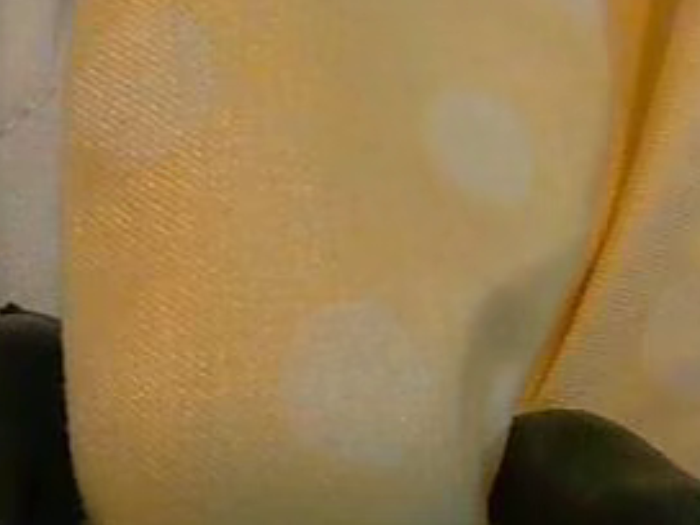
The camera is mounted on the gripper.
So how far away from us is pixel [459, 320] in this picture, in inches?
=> About 3.2 in.
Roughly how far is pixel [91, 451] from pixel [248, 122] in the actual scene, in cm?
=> About 2.5 cm.
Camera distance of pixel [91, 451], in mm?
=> About 68 mm.
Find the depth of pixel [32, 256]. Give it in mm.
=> About 92 mm.
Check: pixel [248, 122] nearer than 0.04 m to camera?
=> No.
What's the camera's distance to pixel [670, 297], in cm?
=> About 10.5 cm.
